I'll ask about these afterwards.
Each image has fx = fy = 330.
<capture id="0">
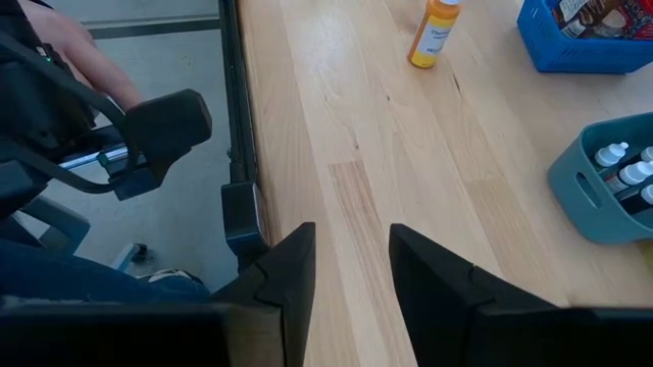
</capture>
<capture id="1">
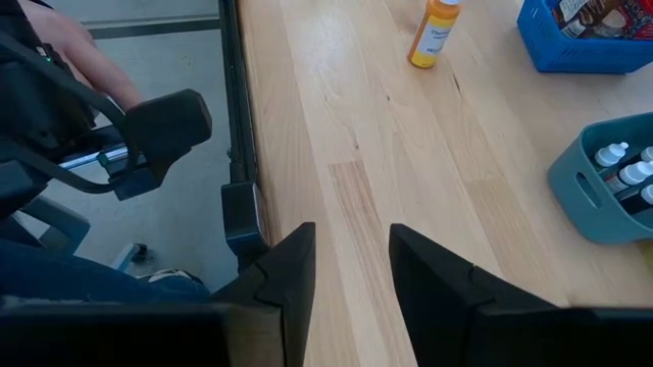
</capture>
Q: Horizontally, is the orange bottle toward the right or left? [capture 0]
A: Right
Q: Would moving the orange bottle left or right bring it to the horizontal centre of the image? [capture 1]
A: Left
